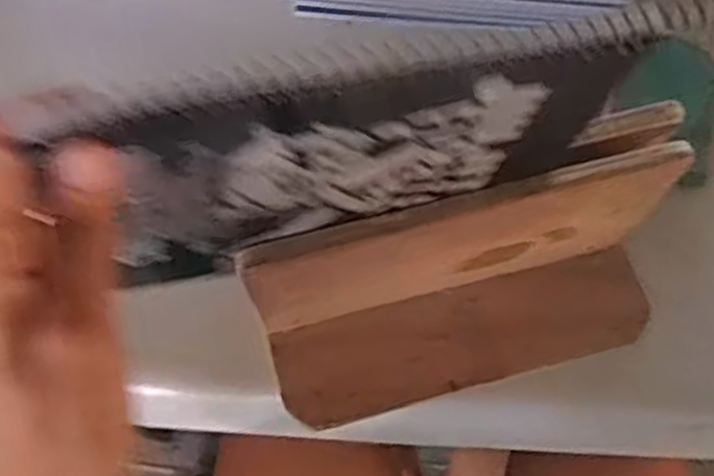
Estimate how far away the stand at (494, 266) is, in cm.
36.5
